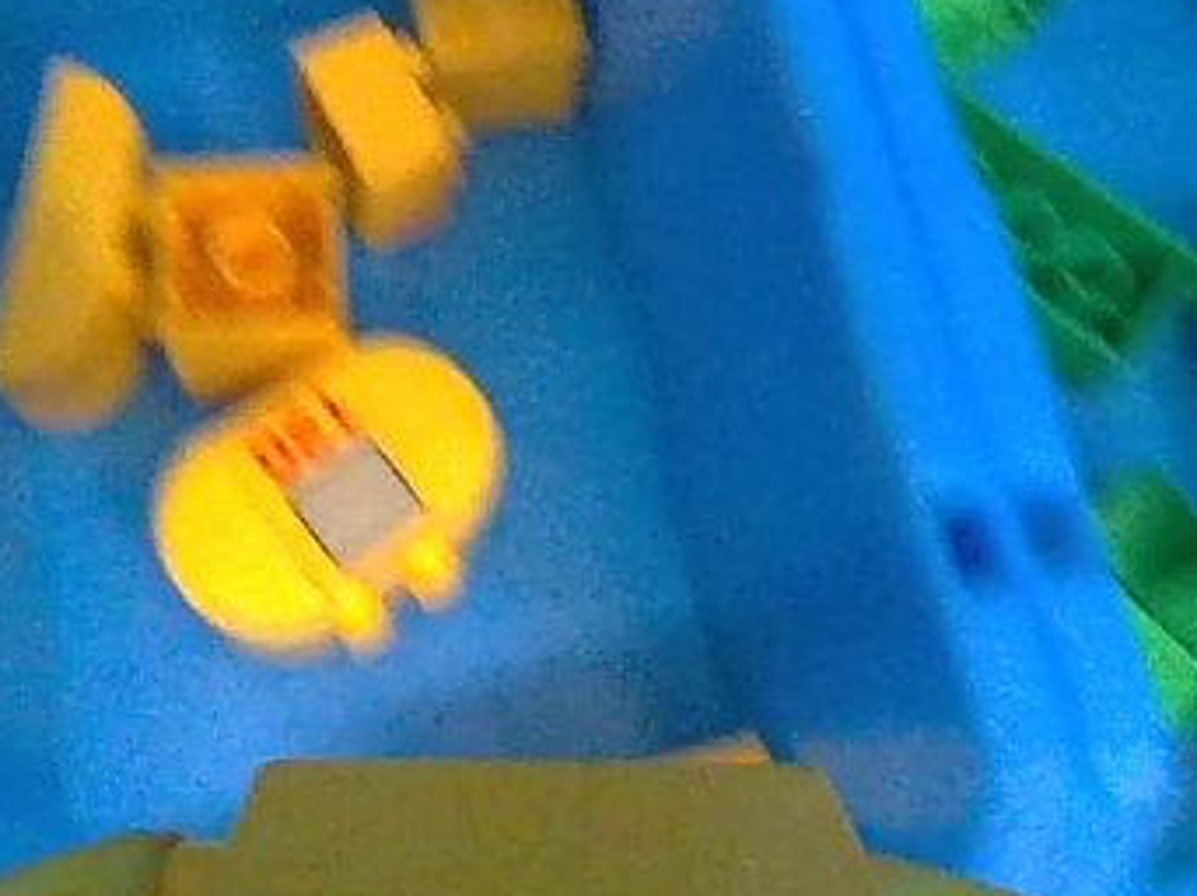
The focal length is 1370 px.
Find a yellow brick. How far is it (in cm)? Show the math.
Pixel: (502, 29)
Opposite edges: (425, 56), (586, 39)
Apparent span = sqrt((586 - 425)**2 + (56 - 39)**2) = 162 px
True span ~ 3.3 cm
Distance = focal length * true span / apparent span = 1370 * 3.3 / 162 = 27.9 cm
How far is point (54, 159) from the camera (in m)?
0.255
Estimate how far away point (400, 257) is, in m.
0.289
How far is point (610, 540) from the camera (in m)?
0.273
